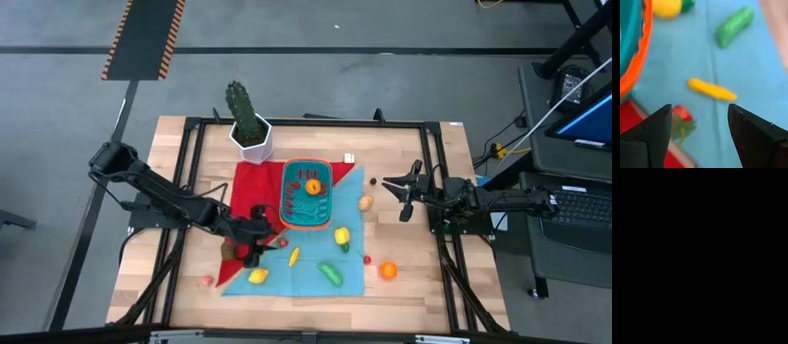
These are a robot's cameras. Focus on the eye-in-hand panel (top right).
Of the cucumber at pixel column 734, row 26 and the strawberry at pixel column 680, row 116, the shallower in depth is the strawberry.
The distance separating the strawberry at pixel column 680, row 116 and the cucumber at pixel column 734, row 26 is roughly 16.6cm.
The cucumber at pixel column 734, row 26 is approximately 3.2cm in width.
